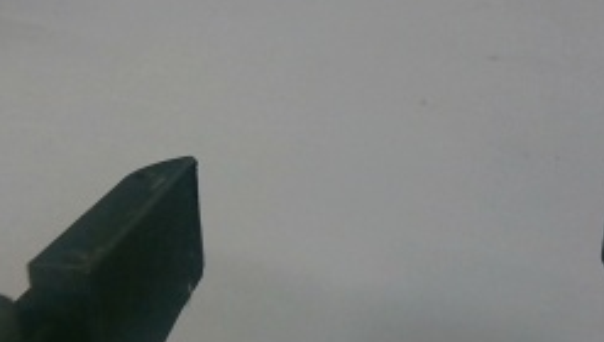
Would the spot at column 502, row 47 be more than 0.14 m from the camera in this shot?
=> Yes
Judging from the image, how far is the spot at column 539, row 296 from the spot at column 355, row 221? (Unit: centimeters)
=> 6.8 cm
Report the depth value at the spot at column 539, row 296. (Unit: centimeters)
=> 16.9 cm
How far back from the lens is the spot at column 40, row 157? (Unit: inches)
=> 9.2 in
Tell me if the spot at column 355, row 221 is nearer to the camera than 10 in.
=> Yes
